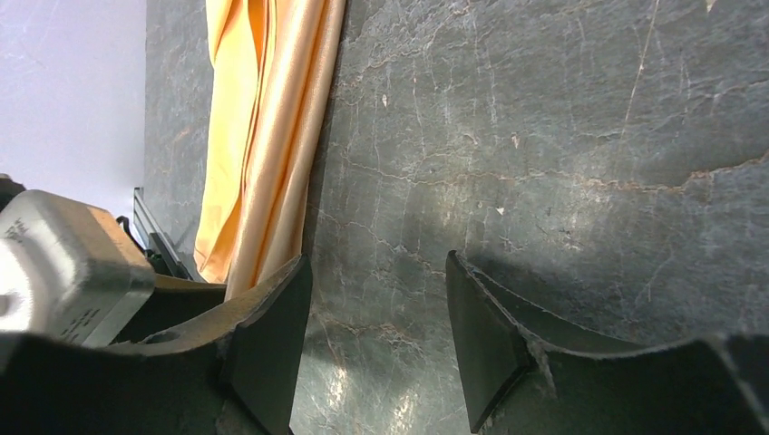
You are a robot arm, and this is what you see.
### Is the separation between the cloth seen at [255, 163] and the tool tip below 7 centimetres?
No

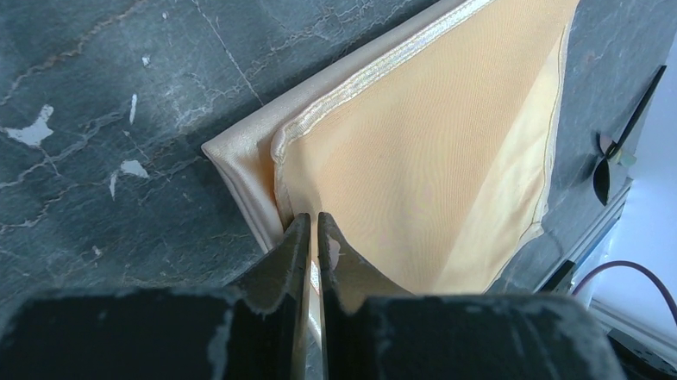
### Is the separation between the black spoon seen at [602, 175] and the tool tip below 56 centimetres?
Yes

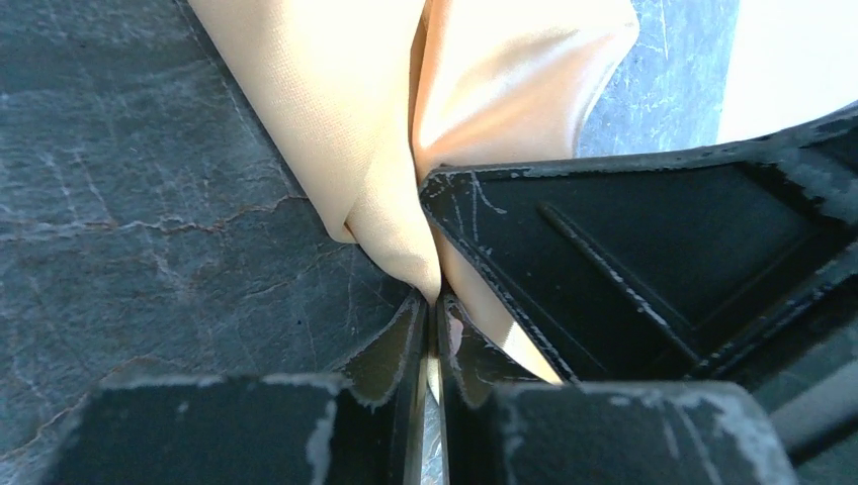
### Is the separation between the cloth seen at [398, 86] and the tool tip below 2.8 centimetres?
No

